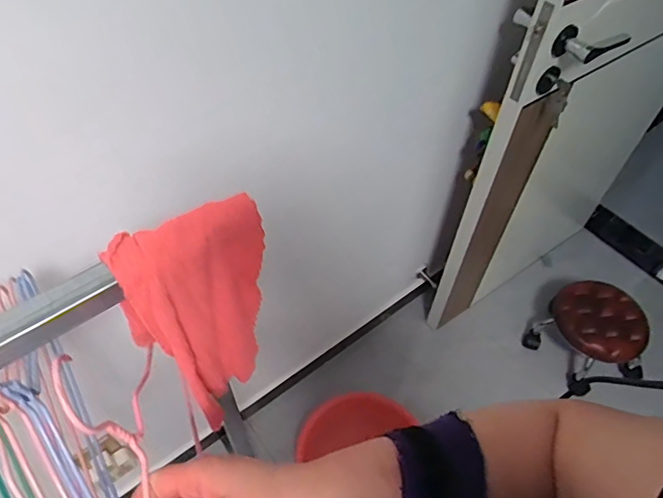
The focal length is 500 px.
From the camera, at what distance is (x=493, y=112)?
102.1cm

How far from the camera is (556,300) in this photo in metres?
1.487

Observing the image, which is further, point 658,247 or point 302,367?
point 658,247

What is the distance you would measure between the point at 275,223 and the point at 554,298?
871 mm

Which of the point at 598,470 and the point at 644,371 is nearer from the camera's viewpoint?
the point at 598,470

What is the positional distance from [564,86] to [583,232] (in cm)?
96.7

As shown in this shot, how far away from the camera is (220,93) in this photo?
1.428 m

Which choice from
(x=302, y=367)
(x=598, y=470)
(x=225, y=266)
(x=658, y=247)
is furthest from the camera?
(x=658, y=247)

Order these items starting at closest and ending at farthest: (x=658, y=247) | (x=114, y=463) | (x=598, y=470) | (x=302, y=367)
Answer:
(x=598, y=470)
(x=114, y=463)
(x=302, y=367)
(x=658, y=247)

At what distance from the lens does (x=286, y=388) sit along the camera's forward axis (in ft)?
4.873

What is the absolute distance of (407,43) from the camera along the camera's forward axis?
1.117 metres

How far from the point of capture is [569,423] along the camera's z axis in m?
0.386

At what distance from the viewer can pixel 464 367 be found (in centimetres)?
158.7

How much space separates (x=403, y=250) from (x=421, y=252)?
5.8 cm

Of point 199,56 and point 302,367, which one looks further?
point 302,367

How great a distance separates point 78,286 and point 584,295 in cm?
142.7

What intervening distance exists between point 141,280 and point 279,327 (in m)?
1.136

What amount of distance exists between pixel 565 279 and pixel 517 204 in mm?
427

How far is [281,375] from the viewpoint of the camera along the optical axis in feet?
4.843

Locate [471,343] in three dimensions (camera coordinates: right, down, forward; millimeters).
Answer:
(446, 300, 1585)

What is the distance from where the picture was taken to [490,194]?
1.225 meters

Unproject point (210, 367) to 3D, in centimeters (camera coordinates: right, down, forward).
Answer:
(-12.4, 12.0, 50.6)

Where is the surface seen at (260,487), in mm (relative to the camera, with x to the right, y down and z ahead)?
(-48, 161, 336)
